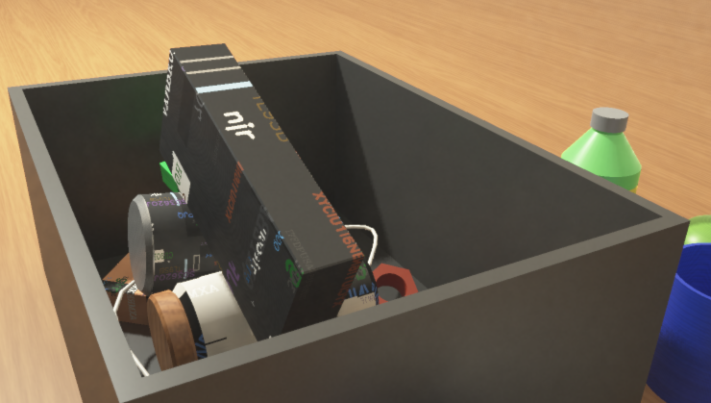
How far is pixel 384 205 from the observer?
644 mm

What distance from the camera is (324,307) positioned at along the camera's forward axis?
1.161 ft

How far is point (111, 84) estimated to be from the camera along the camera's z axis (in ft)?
1.888

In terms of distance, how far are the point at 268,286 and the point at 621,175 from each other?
14.35 inches

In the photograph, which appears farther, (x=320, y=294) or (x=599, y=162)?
(x=599, y=162)

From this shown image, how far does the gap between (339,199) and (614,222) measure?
36.5cm

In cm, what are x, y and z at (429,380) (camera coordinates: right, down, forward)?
(3.4, 8.2, 31.4)

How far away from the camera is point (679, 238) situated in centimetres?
37.2

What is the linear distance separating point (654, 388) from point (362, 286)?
0.749 ft

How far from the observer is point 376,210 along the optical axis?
0.661 meters

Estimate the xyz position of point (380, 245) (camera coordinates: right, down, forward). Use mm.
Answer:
(25, 43, 666)

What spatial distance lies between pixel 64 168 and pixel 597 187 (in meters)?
0.428

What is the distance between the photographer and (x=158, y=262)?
0.474 m

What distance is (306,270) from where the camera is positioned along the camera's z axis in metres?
0.317

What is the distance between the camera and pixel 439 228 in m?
0.570

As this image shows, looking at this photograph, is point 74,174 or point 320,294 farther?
point 74,174

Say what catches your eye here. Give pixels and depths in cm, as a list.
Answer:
- box [253, 196]: 34.4 cm
